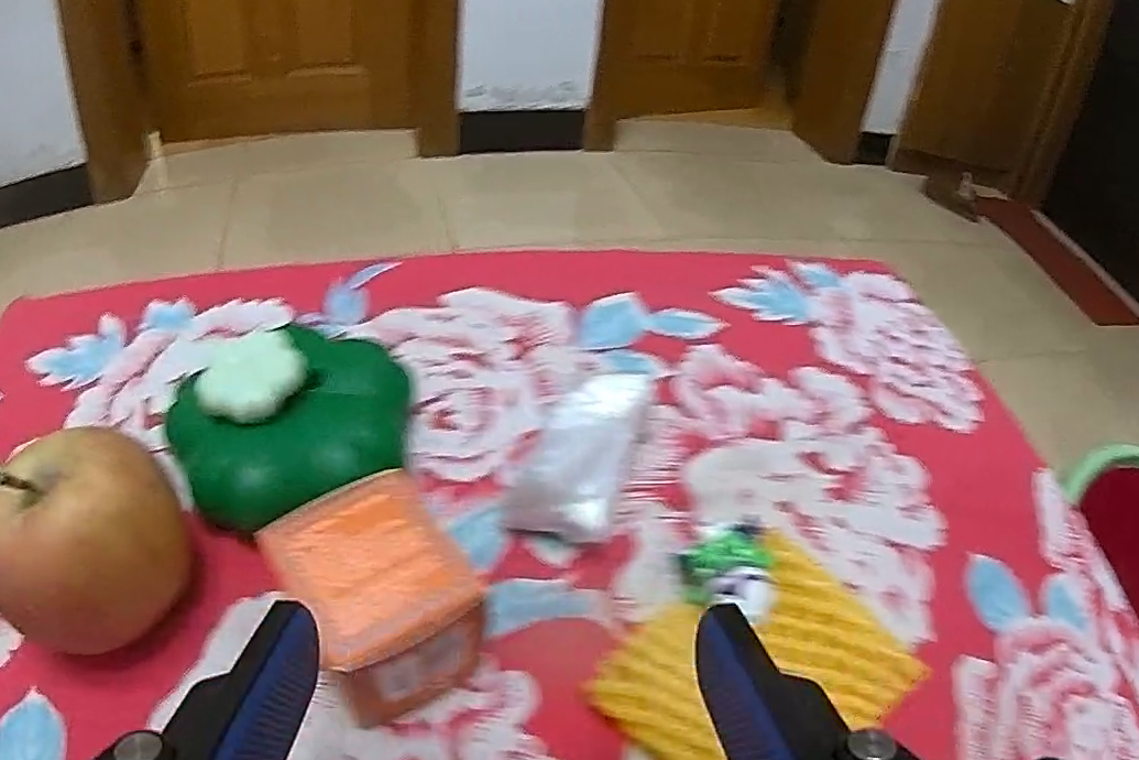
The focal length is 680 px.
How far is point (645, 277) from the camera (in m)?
0.348
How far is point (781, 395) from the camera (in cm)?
29.2
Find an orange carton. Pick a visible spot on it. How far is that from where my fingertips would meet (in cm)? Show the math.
Where the fingertips would meet: at (514, 614), depth ≈ 13.1 cm
Orange carton: at (391, 590), depth ≈ 16.3 cm
Forward = object depth - fingertip depth = 16.3 - 13.1 = 3.2 cm
Right of the fingertips ≈ -3.1 cm
Down from the fingertips ≈ 0.3 cm
Total distance = √(forward² + right² + down²) = √(3.2² + (-3.1)² + 0.3²) = 4.5 cm
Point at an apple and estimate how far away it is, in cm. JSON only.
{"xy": [79, 535], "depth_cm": 15.2}
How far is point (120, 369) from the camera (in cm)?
27.6
